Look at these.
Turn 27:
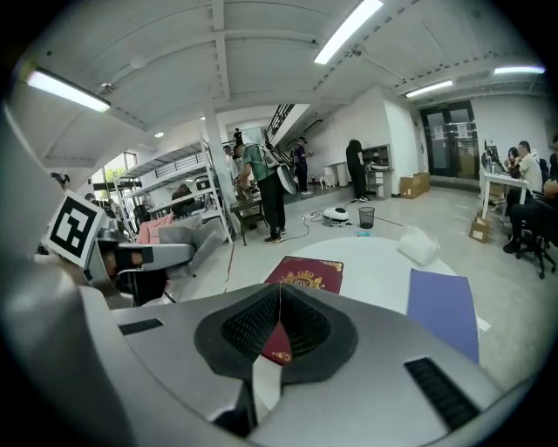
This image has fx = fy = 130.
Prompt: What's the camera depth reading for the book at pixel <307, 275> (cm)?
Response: 27

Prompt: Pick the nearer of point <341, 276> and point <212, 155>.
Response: point <341, 276>

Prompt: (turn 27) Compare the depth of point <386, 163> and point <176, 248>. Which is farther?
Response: point <386, 163>

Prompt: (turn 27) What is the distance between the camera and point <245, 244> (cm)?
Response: 210

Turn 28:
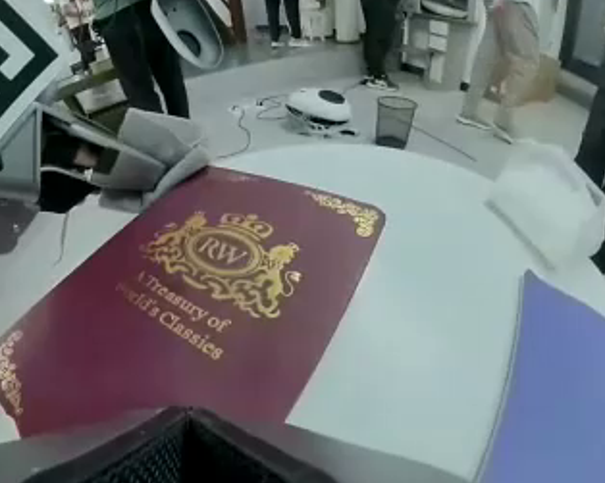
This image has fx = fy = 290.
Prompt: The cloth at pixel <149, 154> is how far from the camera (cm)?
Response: 20

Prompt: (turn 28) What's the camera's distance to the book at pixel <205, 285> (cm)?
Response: 15

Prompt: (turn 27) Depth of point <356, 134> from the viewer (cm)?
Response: 291

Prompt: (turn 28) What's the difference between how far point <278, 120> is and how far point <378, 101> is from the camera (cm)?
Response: 43

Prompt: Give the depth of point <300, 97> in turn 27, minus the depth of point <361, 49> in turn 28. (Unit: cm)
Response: -69

